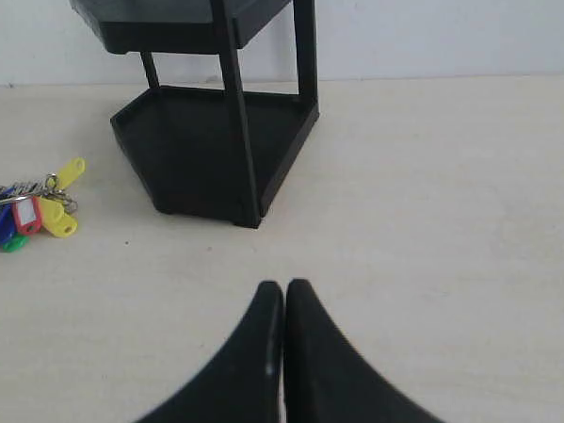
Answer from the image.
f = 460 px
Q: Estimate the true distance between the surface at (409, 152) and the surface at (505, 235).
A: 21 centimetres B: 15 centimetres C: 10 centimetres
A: B
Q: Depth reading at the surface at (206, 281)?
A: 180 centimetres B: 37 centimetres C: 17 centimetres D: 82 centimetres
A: B
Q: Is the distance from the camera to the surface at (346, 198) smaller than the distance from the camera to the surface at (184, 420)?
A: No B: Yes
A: A
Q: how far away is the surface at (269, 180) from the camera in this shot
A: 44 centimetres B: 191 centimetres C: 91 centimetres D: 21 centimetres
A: A
